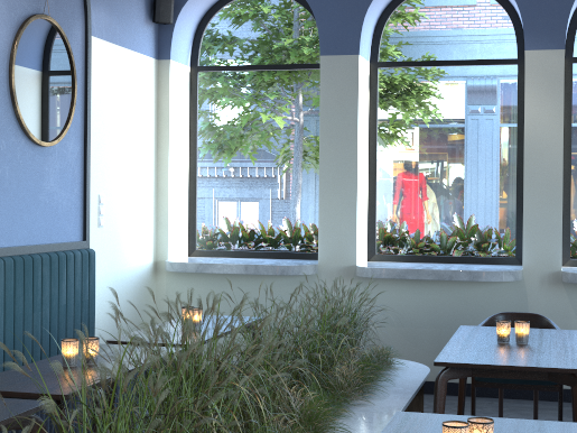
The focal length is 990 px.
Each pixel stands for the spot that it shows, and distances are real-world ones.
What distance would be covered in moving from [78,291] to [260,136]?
2.48m

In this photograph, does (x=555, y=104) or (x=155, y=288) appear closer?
(x=555, y=104)

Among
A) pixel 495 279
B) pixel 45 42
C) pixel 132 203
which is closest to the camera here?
pixel 45 42

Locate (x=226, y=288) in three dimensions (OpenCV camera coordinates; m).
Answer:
(-0.51, 0.60, 8.24)

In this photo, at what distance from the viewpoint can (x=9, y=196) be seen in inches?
241

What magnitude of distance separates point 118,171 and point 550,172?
331 centimetres

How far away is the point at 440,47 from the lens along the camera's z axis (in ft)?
27.1

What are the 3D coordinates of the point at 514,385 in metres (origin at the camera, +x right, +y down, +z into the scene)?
(1.39, 1.03, 6.08)

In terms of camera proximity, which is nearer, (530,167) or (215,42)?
(530,167)

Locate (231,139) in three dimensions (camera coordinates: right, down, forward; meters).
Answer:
(-0.50, -0.68, 8.74)

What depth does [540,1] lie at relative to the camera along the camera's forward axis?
7568 millimetres

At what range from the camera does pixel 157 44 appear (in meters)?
8.36

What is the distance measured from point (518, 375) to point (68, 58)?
12.5 feet

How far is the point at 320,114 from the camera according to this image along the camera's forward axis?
8024 millimetres

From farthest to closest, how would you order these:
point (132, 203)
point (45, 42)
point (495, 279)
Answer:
point (132, 203), point (495, 279), point (45, 42)

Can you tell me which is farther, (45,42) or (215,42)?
(215,42)

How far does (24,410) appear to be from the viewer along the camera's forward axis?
11.6ft

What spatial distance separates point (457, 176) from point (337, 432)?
4.17 metres

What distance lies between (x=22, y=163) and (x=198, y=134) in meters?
2.72

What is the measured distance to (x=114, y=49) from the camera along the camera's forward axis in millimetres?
7552

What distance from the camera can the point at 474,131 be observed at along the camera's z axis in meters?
8.20

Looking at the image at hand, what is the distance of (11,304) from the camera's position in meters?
6.02

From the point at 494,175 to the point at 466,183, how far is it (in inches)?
9.3
